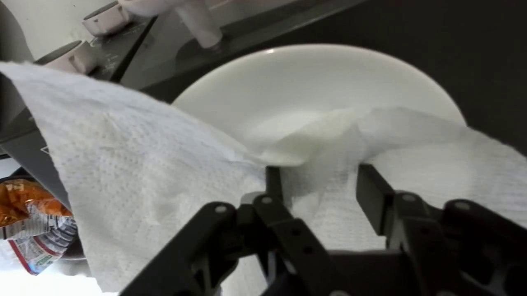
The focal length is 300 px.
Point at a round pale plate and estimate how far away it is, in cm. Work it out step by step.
Location: (264, 95)
Opposite edges: (177, 107), (432, 79)
Span in pixels = √((432 − 177)² + (107 − 79)²) = 257 px
Real span ≈ 10.7 cm
Depth = focal length × real span ÷ span in pixels = 300 × 10.7 ÷ 257 = 12.5 cm
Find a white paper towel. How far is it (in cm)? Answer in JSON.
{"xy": [147, 165], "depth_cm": 15.4}
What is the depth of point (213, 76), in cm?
12.3
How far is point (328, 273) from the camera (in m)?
0.077
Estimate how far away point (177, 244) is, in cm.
9.7
